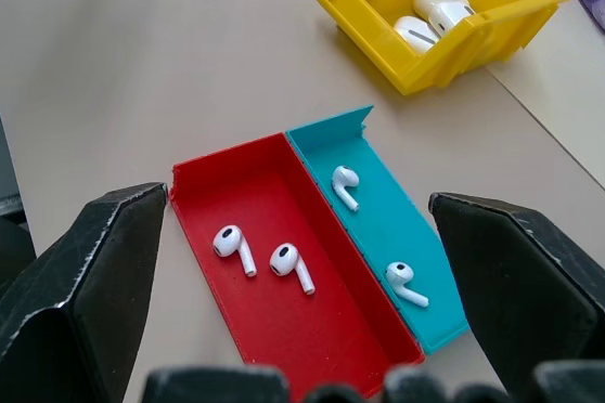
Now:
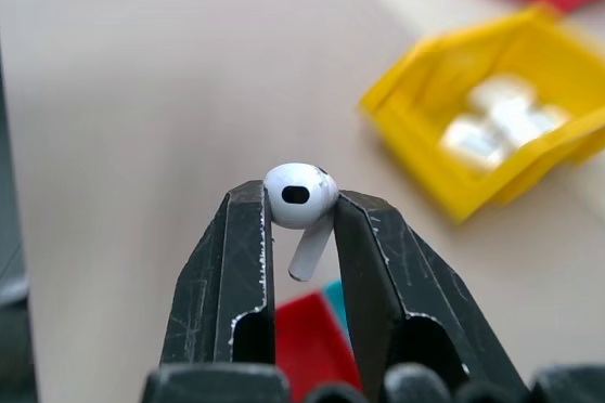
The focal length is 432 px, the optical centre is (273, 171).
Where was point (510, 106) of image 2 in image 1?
[450, 5]
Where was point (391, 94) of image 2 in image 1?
out of view
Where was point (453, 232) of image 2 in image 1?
[398, 111]
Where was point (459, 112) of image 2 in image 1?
[406, 14]
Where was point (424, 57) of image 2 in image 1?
out of view
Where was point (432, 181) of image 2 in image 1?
[380, 61]
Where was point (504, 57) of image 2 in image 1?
out of view
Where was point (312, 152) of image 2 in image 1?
[273, 42]
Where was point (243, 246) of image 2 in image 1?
on the gripper
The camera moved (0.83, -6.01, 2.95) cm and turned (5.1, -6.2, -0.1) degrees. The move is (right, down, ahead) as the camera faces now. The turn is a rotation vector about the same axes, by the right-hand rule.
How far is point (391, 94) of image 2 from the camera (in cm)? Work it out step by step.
Same point in image 1: out of view, so can't triangulate
Estimated depth ≈ 31.8 cm
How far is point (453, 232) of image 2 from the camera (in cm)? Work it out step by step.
Same point in image 1: (398, 111)
Lens distortion: small
Corrected for the turn = (398, 111) rotated by (-5.1, 6.2, 0.1) degrees = (449, 149)
Shift in y = 149 - 232 = -83 px
Pixels from centre = 149 - 171 = -22 px
Depth = (focal length · move down - pixels from centre · move ahead) / shift = (432 · (-6.01) - (-22) · 2.95) / (-83) = (-2596.32 - (-64.9)) / (-83) = -2531.42 / (-83) = 30.5 cm
